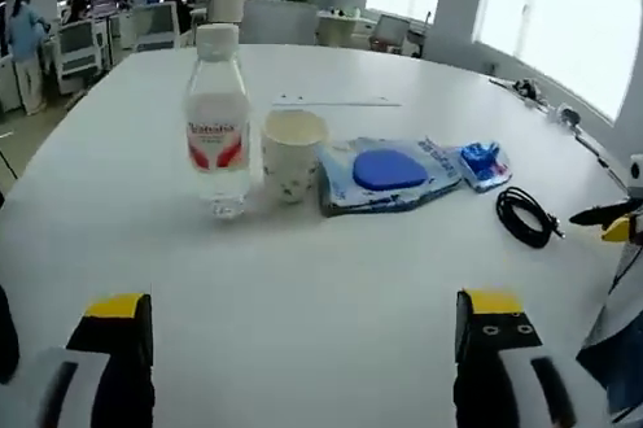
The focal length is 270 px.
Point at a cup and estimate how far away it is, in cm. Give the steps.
Pixel: (291, 134)
Edges: (276, 199), (301, 110)
Size in the image = sqrt((301 - 276)^2 + (199 - 110)^2) = 92 px
True size ≈ 9.4 cm
Depth = focal length * true size / size in the image = 270 * 9.4 / 92 = 27.6 cm
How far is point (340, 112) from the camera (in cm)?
49.2
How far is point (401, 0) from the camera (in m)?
3.19
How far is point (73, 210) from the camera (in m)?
0.23
